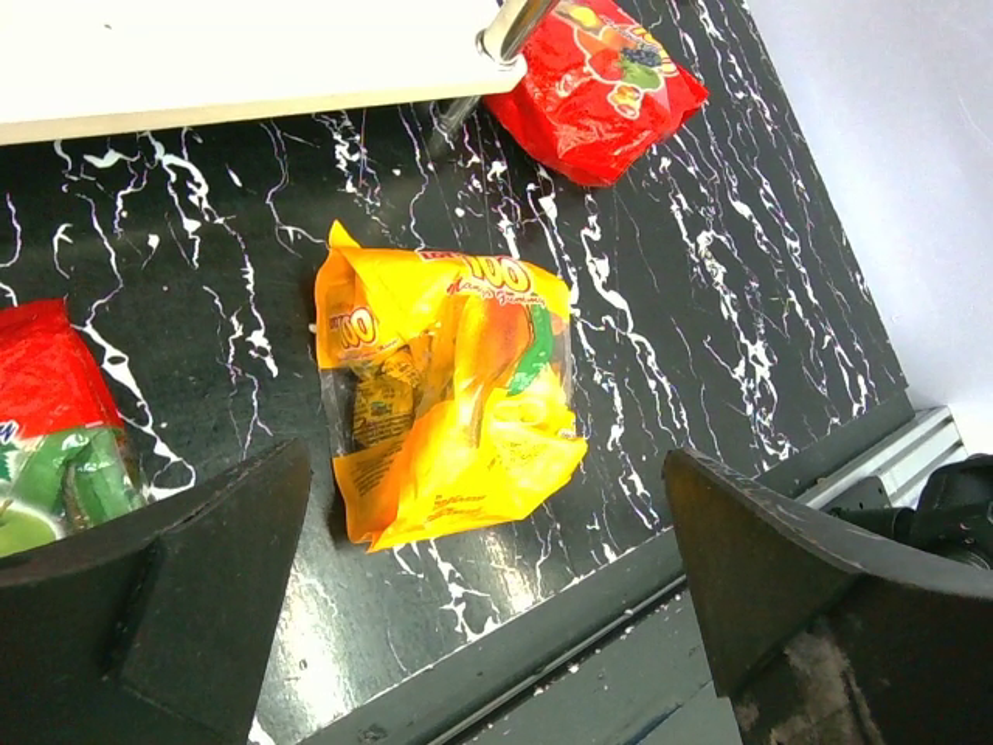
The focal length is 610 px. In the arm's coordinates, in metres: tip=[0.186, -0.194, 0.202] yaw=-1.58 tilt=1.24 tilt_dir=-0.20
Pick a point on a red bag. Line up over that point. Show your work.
Red bag: pixel (601, 93)
Spot straight below the gripper: (300, 518)
Error right in the picture ≈ 0.152 m
Error up in the picture ≈ 0.291 m
Picture right, in the arm's axes = (cos(yaw), sin(yaw)) = (cos(-1.58), sin(-1.58)) = (-0.009, -1.000)
Picture up, in the arm's axes = (-sin(yaw), cos(yaw)) = (1.000, -0.009)
Move = error right × picture right + error up × picture up = 0.152 × (-0.009, -1.000) + 0.291 × (1.000, -0.009) = (0.290, -0.155) m
New position = tip + move = (0.186, -0.194) + (0.290, -0.155) = (0.476, -0.349) m
Distance to move = √(0.290² + (-0.155)²) = 0.329 m
Lined up to begin with (within 0.02 m)? 0.329 ≥ 0.02, so no
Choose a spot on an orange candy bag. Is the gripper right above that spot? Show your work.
Orange candy bag: pixel (446, 363)
Spot straight below the gripper: (300, 518)
Error right in the picture ≈ 0.041 m
Error up in the picture ≈ 0.067 m
Picture right, in the arm's axes = (cos(yaw), sin(yaw)) = (cos(-1.58), sin(-1.58)) = (-0.009, -1.000)
Picture up, in the arm's axes = (-sin(yaw), cos(yaw)) = (1.000, -0.009)
Move = error right × picture right + error up × picture up = 0.041 × (-0.009, -1.000) + 0.067 × (1.000, -0.009) = (0.067, -0.042) m
New position = tip + move = (0.186, -0.194) + (0.067, -0.042) = (0.253, -0.236) m
Distance to move = √(0.067² + (-0.042)²) = 0.079 m
Lined up (within 0.02 m)? 0.079 ≥ 0.02, so no
